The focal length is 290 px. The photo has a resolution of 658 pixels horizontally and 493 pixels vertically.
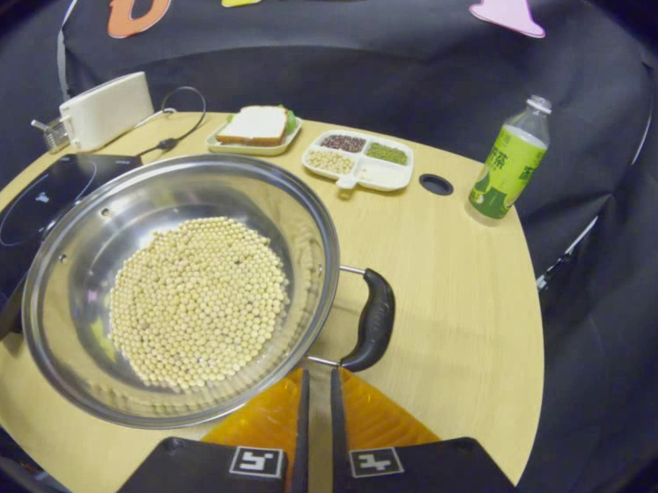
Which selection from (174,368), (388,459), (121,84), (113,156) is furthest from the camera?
(121,84)

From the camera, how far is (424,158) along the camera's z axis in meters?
0.47

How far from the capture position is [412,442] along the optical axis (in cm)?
7.4

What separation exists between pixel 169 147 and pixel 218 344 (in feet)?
1.43

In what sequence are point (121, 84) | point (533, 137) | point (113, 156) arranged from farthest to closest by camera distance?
point (121, 84), point (113, 156), point (533, 137)

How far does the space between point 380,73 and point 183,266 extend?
59.5 cm

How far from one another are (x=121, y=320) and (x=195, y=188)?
0.545ft

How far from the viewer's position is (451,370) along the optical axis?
21.2 centimetres

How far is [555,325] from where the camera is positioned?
25.11 inches

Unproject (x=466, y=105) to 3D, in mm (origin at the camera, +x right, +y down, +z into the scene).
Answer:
(316, -372, 520)

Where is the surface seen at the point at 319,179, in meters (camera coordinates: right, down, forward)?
(-0.013, -0.109, 0.394)

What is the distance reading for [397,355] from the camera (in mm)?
222

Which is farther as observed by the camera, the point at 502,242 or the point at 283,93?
the point at 283,93

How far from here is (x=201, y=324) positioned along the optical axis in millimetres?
214

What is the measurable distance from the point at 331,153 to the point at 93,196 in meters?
0.34

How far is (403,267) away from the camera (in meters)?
0.29

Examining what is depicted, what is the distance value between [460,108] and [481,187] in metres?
0.35

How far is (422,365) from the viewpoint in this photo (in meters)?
0.21

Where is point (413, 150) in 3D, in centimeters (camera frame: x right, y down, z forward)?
(16.1, -20.9, 49.3)

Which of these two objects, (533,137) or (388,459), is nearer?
(388,459)

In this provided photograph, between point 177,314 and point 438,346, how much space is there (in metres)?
0.24

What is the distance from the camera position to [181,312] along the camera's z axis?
0.717 ft

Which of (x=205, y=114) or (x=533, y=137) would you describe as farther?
(x=205, y=114)
